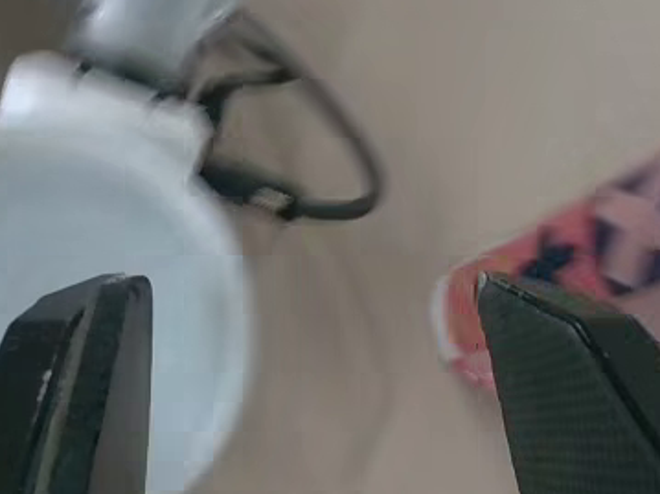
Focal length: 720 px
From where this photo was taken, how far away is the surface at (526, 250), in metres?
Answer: 0.283m
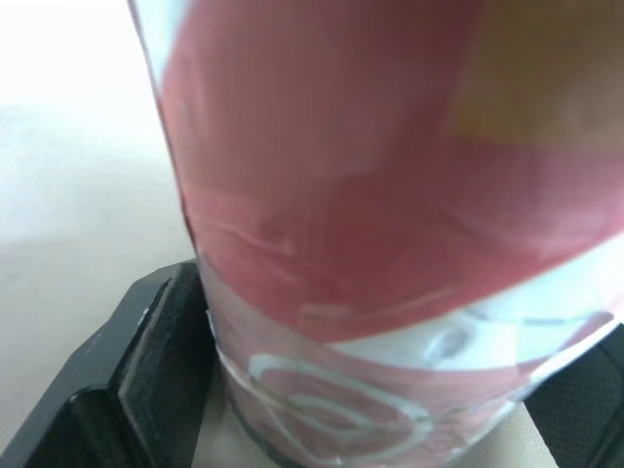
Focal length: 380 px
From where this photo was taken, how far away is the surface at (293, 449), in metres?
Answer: 0.067m
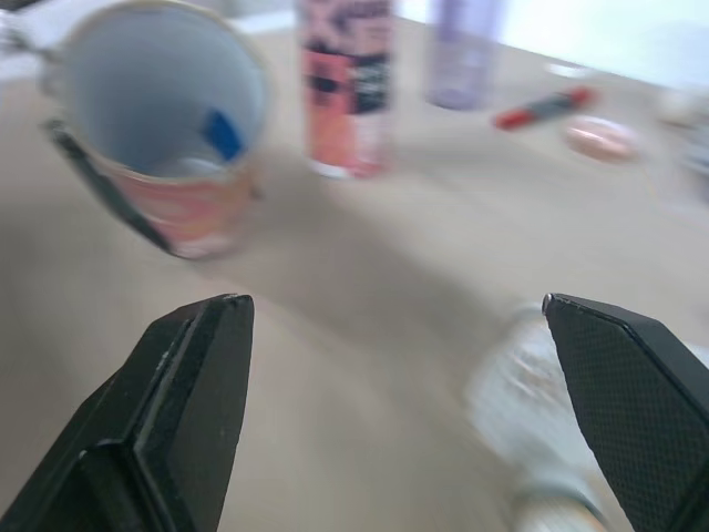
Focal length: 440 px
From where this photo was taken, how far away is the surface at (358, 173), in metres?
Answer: 0.352m
